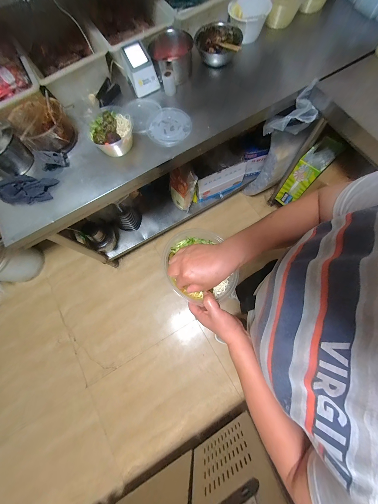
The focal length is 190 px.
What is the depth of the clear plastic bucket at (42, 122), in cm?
70.4
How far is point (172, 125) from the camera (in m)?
0.700
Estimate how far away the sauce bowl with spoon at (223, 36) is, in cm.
77.1
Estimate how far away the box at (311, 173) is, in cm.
109.7
